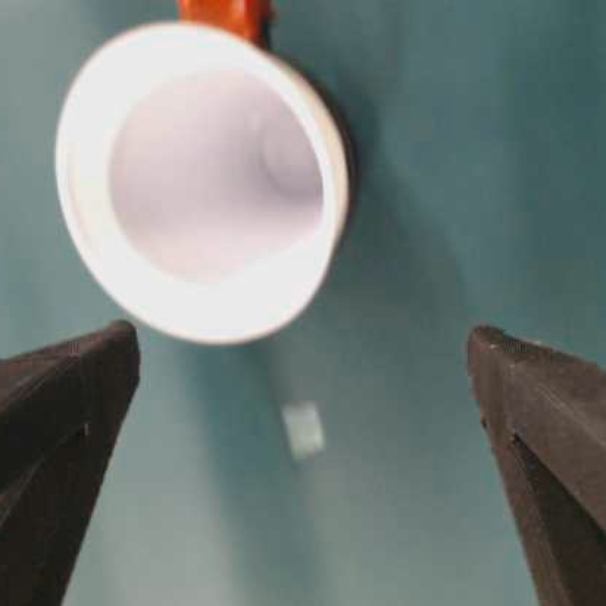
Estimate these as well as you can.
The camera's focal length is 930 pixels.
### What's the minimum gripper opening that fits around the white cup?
3.1 inches

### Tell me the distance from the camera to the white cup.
11.0 inches

